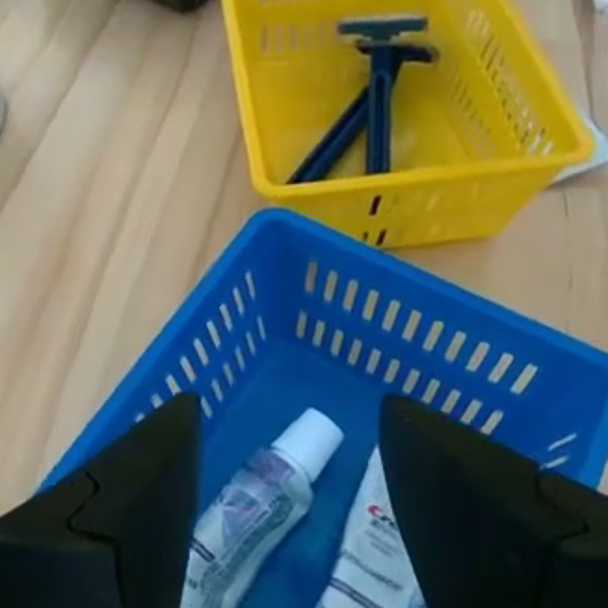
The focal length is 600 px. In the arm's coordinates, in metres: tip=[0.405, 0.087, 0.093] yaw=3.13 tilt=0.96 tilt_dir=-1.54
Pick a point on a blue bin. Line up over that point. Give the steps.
Blue bin: at (315, 324)
Spot straight below the gripper: (289, 556)
Error right in the picture ~ 0.012 m
Error up in the picture ~ 0.072 m
Picture right, in the arm's axes = (cos(yaw), sin(yaw)) = (cos(3.13), sin(3.13)) = (-1.000, 0.012)
Picture up, in the arm's axes = (-sin(yaw), cos(yaw)) = (-0.012, -1.000)
Move = error right * picture right + error up * picture up = 0.012 * (-1.000, 0.012) + 0.072 * (-0.012, -1.000) = (-0.013, -0.072) m
New position = tip + move = (0.405, 0.087) + (-0.013, -0.072) = (0.392, 0.015) m
Length of the move = sqrt((-0.013)**2 + (-0.072)**2) = 0.073 m
Already lined up (within 0.02 m)? 0.073 >= 0.02, so no
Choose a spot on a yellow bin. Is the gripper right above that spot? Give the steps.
Yellow bin: at (488, 129)
Spot straight below the gripper: (289, 556)
Error right in the picture ~ 0.091 m
Error up in the picture ~ 0.163 m
Picture right, in the arm's axes = (cos(yaw), sin(yaw)) = (cos(3.13), sin(3.13)) = (-1.000, 0.012)
Picture up, in the arm's axes = (-sin(yaw), cos(yaw)) = (-0.012, -1.000)
Move = error right * picture right + error up * picture up = 0.091 * (-1.000, 0.012) + 0.163 * (-0.012, -1.000) = (-0.093, -0.162) m
New position = tip + move = (0.405, 0.087) + (-0.093, -0.162) = (0.312, -0.075) m
Length of the move = sqrt((-0.093)**2 + (-0.162)**2) = 0.187 m
Lined up (within 0.02 m)? 0.187 >= 0.02, so no
